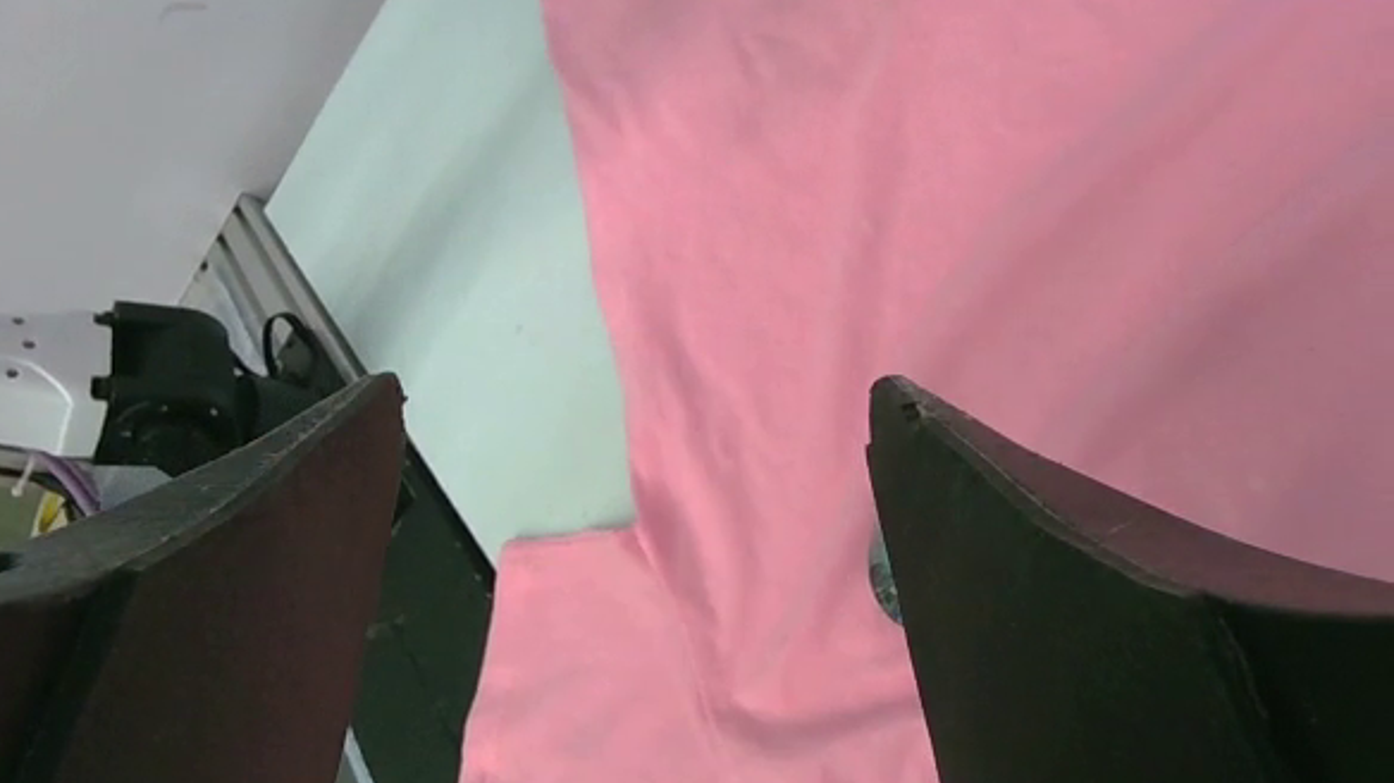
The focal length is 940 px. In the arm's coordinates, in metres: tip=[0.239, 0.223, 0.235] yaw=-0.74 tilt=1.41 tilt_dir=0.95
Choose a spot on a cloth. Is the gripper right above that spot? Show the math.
Cloth: at (977, 53)
Spot straight below the gripper: (1061, 575)
Error right in the picture ≈ 0.011 m, ignoring height (the point only appears left of the landing spot because of the viewpoint)
Error up in the picture ≈ 0.203 m
Picture right, in the arm's axes = (cos(yaw), sin(yaw)) = (cos(-0.74), sin(-0.74)) = (0.738, -0.674)
Picture up, in the arm's axes = (-sin(yaw), cos(yaw)) = (0.674, 0.738)
Move = error right × picture right + error up × picture up = 0.011 × (0.738, -0.674) + 0.203 × (0.674, 0.738) = (0.145, 0.142) m
Target = tip + move = (0.239, 0.223) + (0.145, 0.142) = (0.384, 0.365) m
Distance to move = √(0.145² + 0.142²) = 0.203 m
Lined up (within 0.02 m)? 0.203 ≥ 0.02, so no
